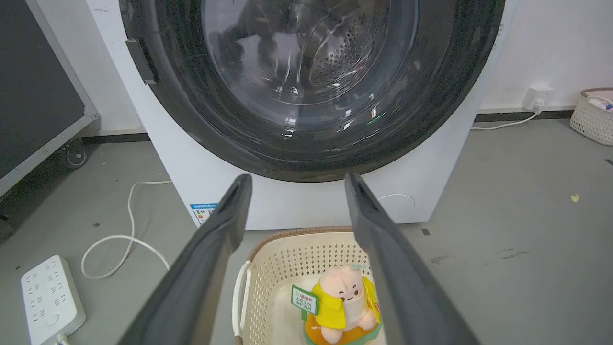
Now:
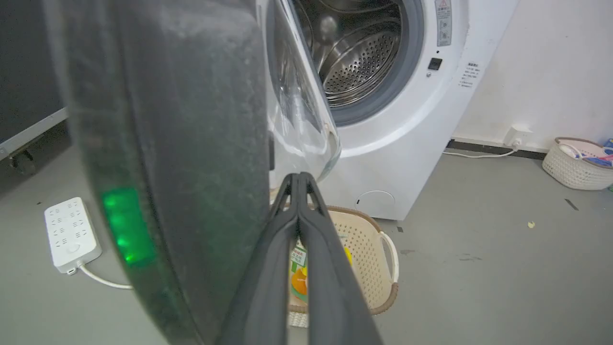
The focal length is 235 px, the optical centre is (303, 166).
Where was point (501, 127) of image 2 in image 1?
[518, 90]
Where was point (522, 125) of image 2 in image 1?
[541, 84]
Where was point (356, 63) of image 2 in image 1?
[342, 46]
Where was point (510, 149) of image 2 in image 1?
[532, 113]
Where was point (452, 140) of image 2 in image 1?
hidden
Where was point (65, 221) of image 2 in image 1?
[43, 287]
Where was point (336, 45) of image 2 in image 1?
[314, 30]
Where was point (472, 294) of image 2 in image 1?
[526, 301]
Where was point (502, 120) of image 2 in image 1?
[518, 82]
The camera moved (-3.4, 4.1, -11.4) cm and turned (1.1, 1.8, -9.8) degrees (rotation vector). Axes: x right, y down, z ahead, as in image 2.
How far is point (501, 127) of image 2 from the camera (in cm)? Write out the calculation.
In image 1: (518, 90)
Lens distortion: too large to triangulate
Depth ≈ 109.3 cm
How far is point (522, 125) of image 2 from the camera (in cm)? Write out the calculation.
In image 1: (541, 84)
Lens distortion: too large to triangulate
Depth ≈ 107.9 cm
